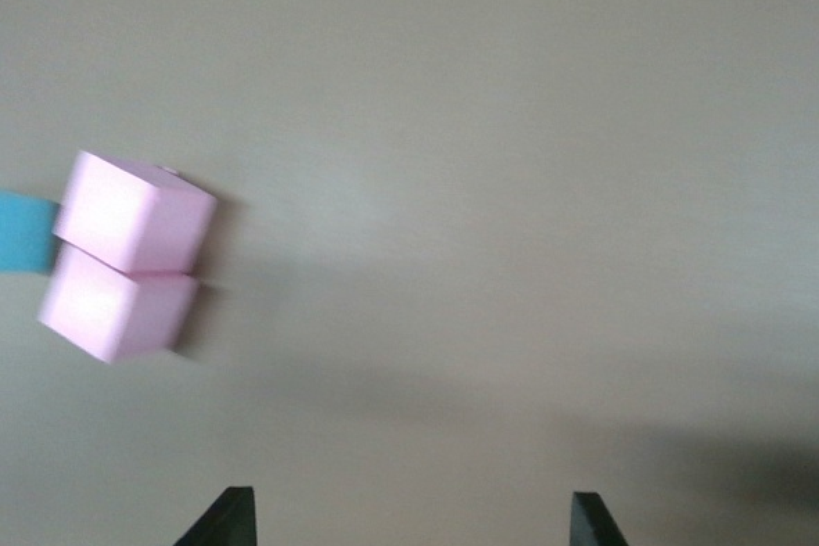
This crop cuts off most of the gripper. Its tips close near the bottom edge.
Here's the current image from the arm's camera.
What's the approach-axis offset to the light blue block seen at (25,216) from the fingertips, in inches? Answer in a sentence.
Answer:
In the pointing direction, the distance still to close between the jaws and the light blue block seen at (25,216) is 10.7 in.
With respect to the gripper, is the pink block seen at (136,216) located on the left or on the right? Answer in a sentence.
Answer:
The side of the gripper that the pink block seen at (136,216) is on is the left.
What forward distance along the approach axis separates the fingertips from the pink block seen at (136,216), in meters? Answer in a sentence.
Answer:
The forward offset of the pink block seen at (136,216) from the gripper's fingertips along the gripper's pointing direction is 0.198 m.
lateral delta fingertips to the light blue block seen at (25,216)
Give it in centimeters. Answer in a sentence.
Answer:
To line the gripper up with the light blue block seen at (25,216), it needs to move 32.8 cm left.
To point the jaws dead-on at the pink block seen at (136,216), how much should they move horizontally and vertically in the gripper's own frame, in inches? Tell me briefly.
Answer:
It's 7.7 in left and 4.4 in up.
